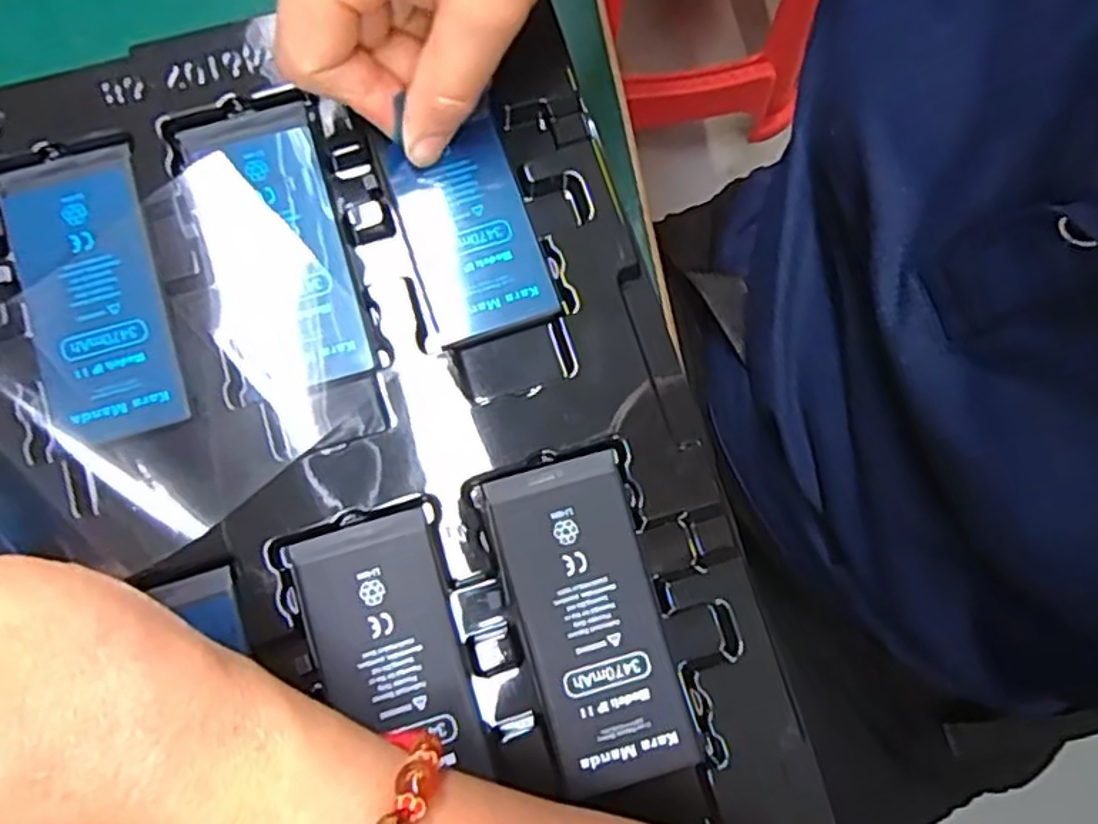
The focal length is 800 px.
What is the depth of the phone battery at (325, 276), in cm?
26.6
